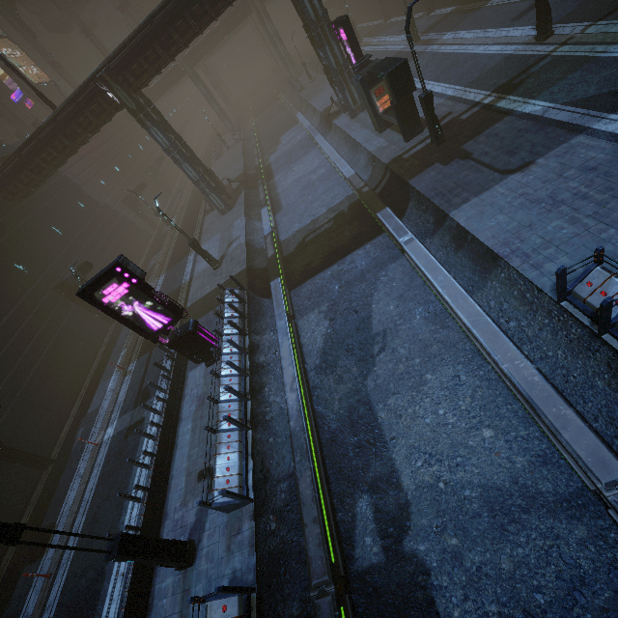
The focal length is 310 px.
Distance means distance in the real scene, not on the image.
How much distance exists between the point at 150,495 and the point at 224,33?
59.5 metres

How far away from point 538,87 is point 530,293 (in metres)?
11.6

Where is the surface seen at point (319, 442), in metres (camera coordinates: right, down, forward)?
(0.34, 4.49, 10.38)

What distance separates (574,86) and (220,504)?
67.0 ft

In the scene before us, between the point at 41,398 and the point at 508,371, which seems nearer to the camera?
the point at 508,371

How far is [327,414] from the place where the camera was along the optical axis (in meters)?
11.0

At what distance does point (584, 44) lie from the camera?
14.1 meters

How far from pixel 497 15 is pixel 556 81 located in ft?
43.7

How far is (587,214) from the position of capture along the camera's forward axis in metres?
9.01

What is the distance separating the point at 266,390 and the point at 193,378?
4.51 m

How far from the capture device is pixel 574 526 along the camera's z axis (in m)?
6.29

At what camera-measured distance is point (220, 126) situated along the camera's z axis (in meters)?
68.1

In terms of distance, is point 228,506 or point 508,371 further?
point 228,506

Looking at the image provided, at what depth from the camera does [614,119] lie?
10578 millimetres

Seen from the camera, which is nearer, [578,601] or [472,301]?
[578,601]

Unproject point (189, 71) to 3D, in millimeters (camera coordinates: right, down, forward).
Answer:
(-19273, -38311, 49938)

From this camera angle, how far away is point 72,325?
23.4m

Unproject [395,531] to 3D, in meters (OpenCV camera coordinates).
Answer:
(2.20, 5.66, 7.86)

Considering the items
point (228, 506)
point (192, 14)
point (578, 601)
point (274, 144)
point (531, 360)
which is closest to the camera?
point (578, 601)

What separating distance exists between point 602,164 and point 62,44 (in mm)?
100626

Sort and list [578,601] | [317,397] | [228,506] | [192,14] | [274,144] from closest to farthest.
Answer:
[578,601] < [228,506] < [317,397] < [192,14] < [274,144]

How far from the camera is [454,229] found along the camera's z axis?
1199cm

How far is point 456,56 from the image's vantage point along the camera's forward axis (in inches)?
834
